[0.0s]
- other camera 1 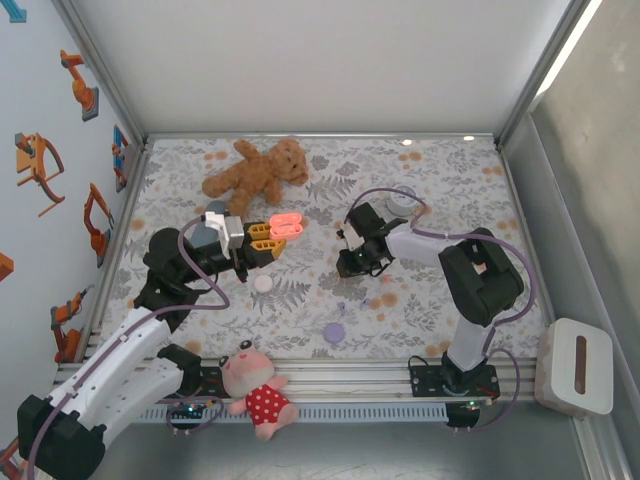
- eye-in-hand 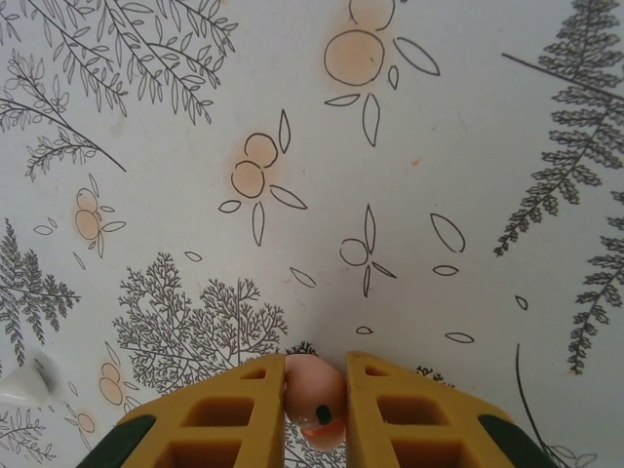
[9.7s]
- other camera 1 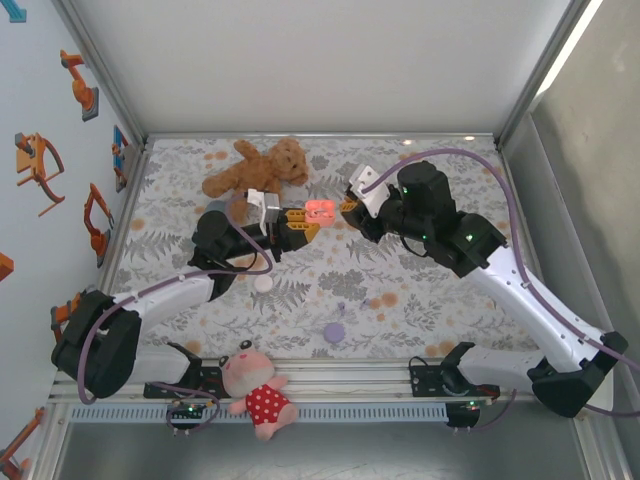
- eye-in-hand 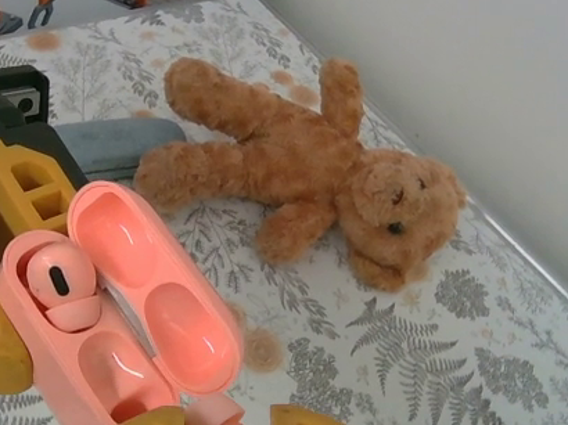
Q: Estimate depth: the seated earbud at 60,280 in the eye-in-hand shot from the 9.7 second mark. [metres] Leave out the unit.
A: 0.120
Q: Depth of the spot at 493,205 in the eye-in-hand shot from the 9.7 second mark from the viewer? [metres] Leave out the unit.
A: 0.708
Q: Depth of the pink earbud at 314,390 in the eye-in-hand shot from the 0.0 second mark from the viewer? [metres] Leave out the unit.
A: 0.086
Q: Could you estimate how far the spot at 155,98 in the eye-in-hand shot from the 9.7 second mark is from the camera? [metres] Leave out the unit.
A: 0.642
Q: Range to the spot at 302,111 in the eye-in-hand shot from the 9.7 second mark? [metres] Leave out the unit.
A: 0.548
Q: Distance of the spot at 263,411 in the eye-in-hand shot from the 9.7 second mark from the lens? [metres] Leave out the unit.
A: 0.439
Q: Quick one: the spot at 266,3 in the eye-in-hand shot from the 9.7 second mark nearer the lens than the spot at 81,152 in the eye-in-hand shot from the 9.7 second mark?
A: no
